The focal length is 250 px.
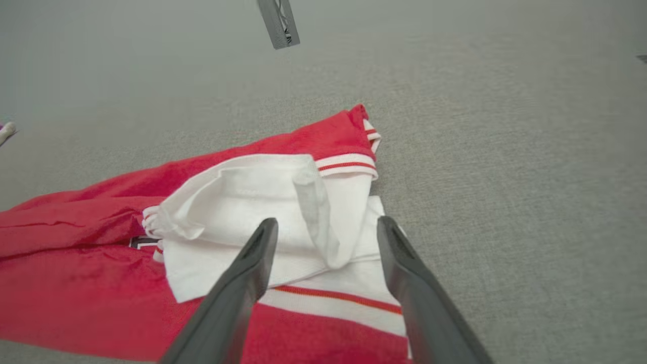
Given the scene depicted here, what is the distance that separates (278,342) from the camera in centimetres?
12.4

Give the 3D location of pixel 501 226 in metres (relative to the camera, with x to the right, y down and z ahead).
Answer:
(0.108, 0.027, 0.146)

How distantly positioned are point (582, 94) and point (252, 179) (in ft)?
0.882

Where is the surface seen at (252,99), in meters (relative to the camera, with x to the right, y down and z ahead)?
(-0.075, -0.088, 0.269)

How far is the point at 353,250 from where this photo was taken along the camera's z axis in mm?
135

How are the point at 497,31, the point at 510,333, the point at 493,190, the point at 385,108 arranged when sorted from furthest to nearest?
the point at 497,31
the point at 385,108
the point at 493,190
the point at 510,333

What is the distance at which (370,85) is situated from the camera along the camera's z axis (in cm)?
24.5

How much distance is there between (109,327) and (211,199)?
10.7 centimetres

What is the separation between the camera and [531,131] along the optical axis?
18.1 centimetres

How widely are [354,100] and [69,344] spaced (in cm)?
27.8

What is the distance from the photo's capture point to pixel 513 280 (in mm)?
130

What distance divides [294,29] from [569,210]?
1.987ft

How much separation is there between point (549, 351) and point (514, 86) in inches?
7.93

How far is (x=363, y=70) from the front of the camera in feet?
0.864

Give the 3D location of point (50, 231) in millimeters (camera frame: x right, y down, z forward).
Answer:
(-203, 38, 176)

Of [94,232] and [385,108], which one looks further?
[385,108]

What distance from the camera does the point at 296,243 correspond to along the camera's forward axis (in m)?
0.128

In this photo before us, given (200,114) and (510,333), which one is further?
(200,114)

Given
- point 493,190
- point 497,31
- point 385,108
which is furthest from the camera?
point 497,31

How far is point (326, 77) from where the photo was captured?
0.268 meters

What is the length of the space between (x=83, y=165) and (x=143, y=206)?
0.186 m

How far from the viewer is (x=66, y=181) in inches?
10.45

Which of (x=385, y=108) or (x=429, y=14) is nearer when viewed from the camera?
(x=385, y=108)
